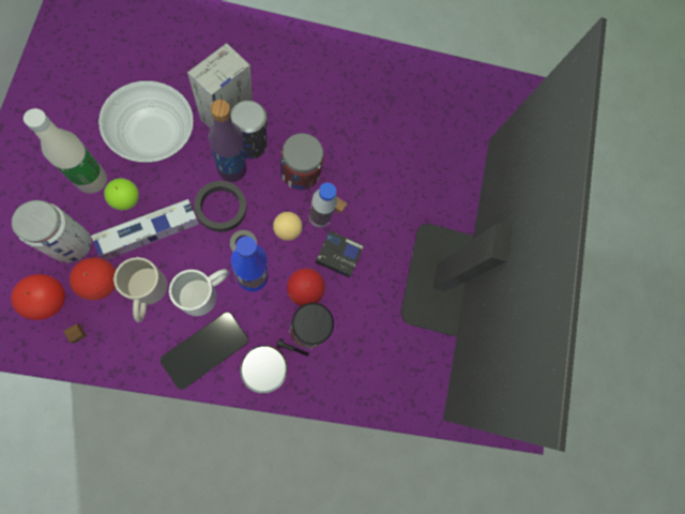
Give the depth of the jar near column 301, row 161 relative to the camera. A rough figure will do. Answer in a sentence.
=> The range from the camera to the jar near column 301, row 161 is 90cm.
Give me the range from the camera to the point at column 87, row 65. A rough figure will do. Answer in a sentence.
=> Measured from the camera, the point at column 87, row 65 is 99cm away.
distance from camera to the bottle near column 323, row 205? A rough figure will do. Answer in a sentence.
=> The bottle near column 323, row 205 sits 87cm from the camera.
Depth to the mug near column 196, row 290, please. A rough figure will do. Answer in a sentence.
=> The mug near column 196, row 290 sits 91cm from the camera.
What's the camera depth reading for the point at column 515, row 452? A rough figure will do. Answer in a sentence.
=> From where the picture was taken, the point at column 515, row 452 is about 186cm away.
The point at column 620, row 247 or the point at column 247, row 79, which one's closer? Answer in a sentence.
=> Of the point at column 247, row 79 and the point at column 620, row 247, the shallower in depth is the point at column 247, row 79.
